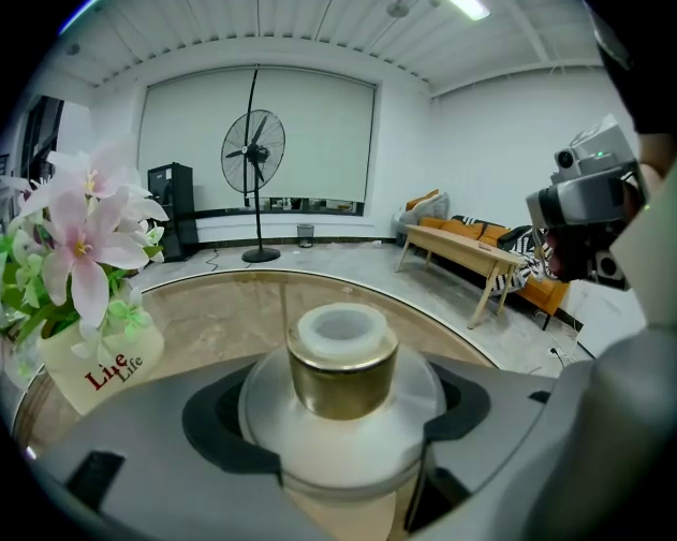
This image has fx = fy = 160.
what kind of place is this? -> It's a white-walled indoor room with a round brown table in the foreground.
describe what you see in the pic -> A grey gripper holds a clear bottle-like object with a gold collar over a round table, with pink flowers in a cream pot on the left and a black fan, a wooden table and an orange sofa behind.
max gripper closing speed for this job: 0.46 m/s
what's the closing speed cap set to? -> 0.46 m/s
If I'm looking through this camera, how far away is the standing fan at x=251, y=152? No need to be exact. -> 1.2 metres
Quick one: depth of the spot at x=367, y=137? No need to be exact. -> 2.0 metres
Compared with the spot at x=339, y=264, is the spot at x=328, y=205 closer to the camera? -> No
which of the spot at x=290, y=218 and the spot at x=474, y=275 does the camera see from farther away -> The spot at x=290, y=218
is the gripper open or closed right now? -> It's partly closed, with its jaws around a clear, round object with a gold collar.
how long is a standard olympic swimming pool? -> 50 metres
